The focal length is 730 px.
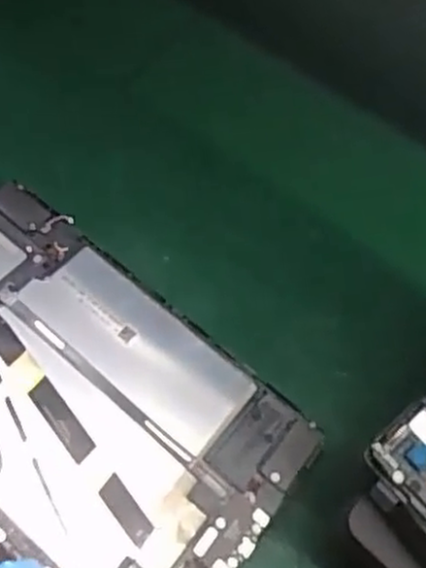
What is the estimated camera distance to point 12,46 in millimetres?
583

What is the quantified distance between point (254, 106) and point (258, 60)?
5.4 cm

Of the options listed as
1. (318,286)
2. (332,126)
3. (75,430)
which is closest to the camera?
(75,430)

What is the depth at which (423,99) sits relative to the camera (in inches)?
27.09

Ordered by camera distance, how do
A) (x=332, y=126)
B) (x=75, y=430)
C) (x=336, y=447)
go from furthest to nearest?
(x=332, y=126) → (x=336, y=447) → (x=75, y=430)

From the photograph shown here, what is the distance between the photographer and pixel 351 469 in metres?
0.425

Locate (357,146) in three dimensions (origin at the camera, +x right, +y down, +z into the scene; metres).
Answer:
(0.110, -0.105, 0.554)

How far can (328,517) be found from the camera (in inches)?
16.34

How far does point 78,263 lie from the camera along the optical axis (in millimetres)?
429

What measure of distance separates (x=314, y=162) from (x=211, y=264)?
0.410 feet

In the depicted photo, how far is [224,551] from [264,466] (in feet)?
0.151

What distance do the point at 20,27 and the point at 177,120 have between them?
0.162 meters

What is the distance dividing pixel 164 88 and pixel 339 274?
217 millimetres

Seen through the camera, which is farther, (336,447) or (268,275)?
(268,275)

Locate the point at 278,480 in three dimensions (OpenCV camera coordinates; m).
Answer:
(0.033, 0.099, 0.390)

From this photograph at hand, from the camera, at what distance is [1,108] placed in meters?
0.550

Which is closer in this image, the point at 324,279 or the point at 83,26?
the point at 324,279

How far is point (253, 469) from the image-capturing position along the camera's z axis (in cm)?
39.1

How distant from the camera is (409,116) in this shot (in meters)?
0.699

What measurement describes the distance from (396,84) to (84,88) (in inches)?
11.90

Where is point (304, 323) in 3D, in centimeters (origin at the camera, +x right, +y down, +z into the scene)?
(5.8, 2.4, 47.5)

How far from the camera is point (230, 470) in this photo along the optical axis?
38.9 cm

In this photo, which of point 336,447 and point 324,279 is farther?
point 324,279
